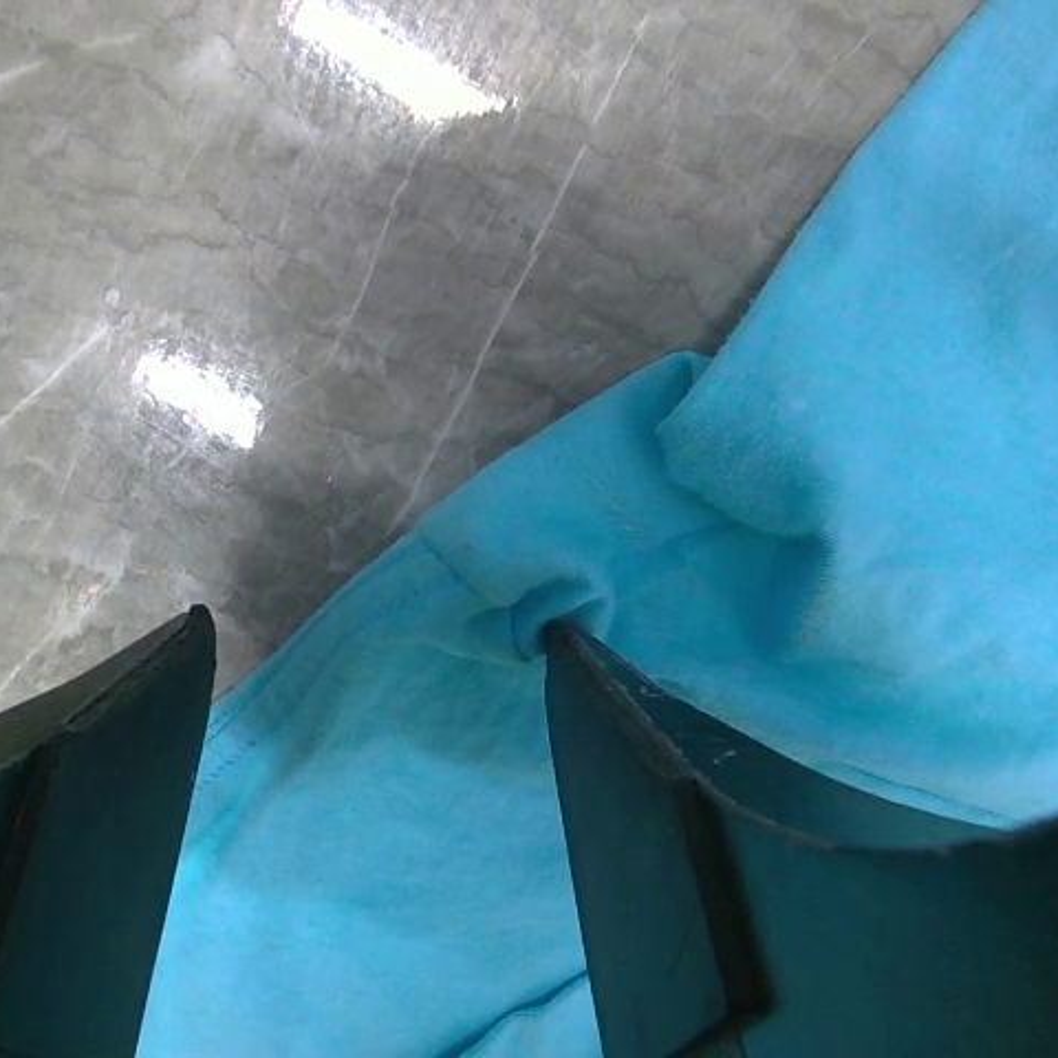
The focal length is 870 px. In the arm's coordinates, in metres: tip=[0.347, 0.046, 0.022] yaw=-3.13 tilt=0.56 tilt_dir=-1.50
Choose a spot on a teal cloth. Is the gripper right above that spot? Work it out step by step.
Teal cloth: pixel (843, 530)
Spot straight below the gripper: (378, 631)
Gap right in the picture ~ 0.075 m
Gap up in the picture ~ 0.022 m
Picture right, in the arm's axes = (cos(yaw), sin(yaw)) = (cos(-3.13), sin(-3.13)) = (-1.000, -0.012)
Picture up, in the arm's axes = (-sin(yaw), cos(yaw)) = (0.012, -1.000)
Move = gap right * picture right + gap up * picture up = 0.075 * (-1.000, -0.012) + 0.022 * (0.012, -1.000) = (-0.075, -0.023) m
New position = tip + move = (0.347, 0.046) + (-0.075, -0.023) = (0.272, 0.023) m
Length of the move = sqrt((-0.075)**2 + (-0.023)**2) = 0.078 m
Lined up (within 0.02 m)? 0.078 >= 0.02, so no
